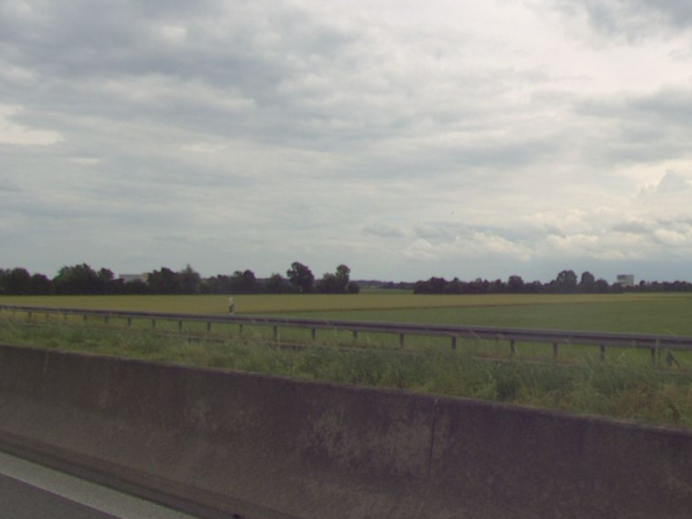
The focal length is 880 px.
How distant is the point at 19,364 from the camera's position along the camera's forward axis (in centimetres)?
876

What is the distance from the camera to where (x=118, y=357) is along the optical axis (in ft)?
27.9

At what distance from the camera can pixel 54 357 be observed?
26.8 feet

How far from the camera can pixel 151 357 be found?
7.84 meters

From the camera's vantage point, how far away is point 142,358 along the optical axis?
8.32 metres

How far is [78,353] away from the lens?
8.98 m

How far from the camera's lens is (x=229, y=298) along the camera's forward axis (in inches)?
1200
